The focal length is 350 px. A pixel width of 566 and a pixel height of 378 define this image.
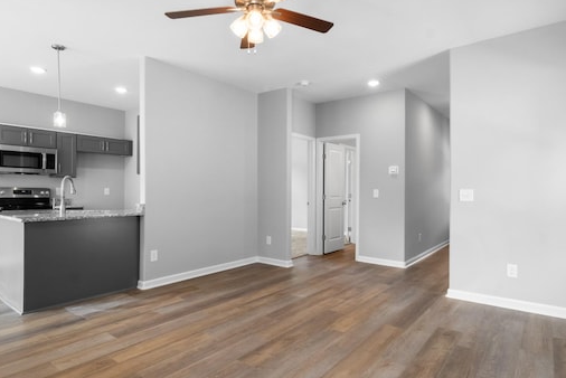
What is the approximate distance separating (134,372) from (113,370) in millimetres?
150

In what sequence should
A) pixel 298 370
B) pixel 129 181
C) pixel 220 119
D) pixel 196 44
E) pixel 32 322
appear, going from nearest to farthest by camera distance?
pixel 298 370 → pixel 32 322 → pixel 196 44 → pixel 220 119 → pixel 129 181

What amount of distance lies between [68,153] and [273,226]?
3.62 m

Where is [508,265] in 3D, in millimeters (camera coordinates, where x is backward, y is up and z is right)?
(-3474, -762, 2226)

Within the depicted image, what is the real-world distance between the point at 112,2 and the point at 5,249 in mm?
2674

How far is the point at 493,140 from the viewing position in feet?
11.7

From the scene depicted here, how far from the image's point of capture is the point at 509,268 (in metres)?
3.47

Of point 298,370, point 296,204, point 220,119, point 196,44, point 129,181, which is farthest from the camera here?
point 296,204

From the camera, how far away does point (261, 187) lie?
222 inches

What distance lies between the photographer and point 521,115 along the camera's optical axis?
3.44 m

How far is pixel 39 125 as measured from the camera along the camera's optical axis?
5.74 meters

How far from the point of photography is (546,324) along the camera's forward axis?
3.02 metres

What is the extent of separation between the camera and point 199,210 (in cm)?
472

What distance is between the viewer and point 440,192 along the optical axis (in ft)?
23.1

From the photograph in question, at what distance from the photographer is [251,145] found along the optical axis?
558 cm

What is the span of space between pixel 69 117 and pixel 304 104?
13.4 ft

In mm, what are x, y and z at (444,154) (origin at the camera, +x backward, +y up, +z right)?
(-7368, 694, 3340)

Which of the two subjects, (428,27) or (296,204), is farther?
(296,204)

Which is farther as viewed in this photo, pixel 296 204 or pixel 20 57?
pixel 296 204

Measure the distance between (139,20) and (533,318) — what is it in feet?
14.7

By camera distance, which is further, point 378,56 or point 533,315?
point 378,56

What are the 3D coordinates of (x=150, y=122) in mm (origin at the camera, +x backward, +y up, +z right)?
(-4108, 764, -1536)

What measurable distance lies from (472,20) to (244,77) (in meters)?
2.75
